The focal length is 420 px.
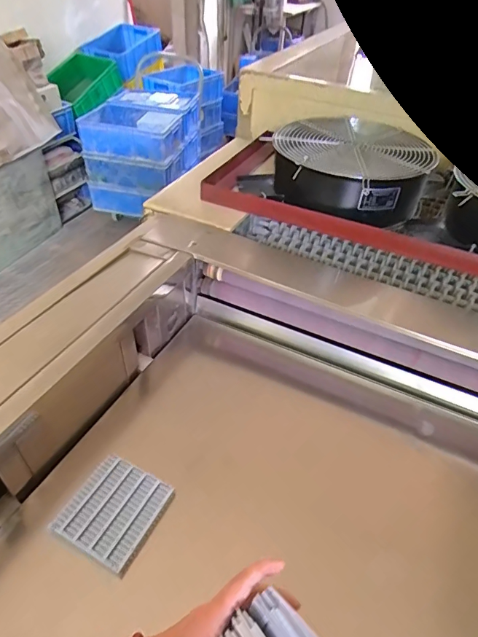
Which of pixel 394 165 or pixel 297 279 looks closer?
pixel 394 165

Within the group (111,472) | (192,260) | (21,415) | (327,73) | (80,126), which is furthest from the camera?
(80,126)

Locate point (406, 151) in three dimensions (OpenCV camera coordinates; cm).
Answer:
(33.3, -33.1, 82.9)

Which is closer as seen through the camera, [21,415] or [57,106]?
[21,415]

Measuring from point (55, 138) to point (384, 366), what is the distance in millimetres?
2304

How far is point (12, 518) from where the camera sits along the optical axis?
0.503 meters

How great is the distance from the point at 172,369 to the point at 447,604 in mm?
670

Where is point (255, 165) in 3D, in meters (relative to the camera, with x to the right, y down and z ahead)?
(0.041, -0.380, 1.032)

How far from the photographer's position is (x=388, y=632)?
0.796 metres

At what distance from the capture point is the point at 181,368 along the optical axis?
825mm

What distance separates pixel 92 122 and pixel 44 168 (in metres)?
0.402

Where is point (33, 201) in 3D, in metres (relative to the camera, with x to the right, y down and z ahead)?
(-1.114, -0.633, 2.255)

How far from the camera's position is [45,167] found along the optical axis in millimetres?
2357

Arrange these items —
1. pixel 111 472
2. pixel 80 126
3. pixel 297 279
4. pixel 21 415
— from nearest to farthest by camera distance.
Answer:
pixel 21 415
pixel 111 472
pixel 297 279
pixel 80 126

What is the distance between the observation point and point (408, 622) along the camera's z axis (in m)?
0.793

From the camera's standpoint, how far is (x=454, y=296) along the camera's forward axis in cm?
78.1

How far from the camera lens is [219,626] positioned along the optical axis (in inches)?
13.73

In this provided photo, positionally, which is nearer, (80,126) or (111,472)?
(111,472)

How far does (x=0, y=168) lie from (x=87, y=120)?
20.49 inches

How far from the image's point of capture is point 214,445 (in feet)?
2.525

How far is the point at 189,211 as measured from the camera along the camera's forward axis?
852mm

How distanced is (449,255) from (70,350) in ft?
2.179

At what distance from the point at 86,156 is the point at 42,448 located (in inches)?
78.84
